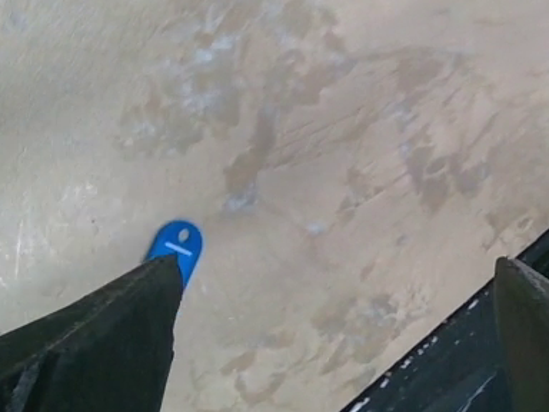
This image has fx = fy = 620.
How far away from the viewer does the point at <473, 172> sit?
A: 80.0cm
B: 19.0cm
C: 9.3cm
D: 39.0cm

D

Judging by depth only, is the point at <119, 10> nearer to the viewer than the point at <278, 87>?
A: No
B: Yes

B

Is it the case that the point at <533, 261> lies farther from the camera than the point at <12, 95>?
A: No
B: Yes

B

Can you tell how far the point at <449, 215> is from the camera?
A: 88.5cm
B: 58.1cm
C: 38.1cm
D: 25.0cm

C

How far from the camera would you say the point at <462, 411> is?
A: 129.2cm
B: 229.3cm
C: 72.8cm
D: 41.0cm

D

How distant is the point at <278, 87> from the point at <119, 10>?
A: 4.7cm
B: 8.0cm
C: 2.8cm

B

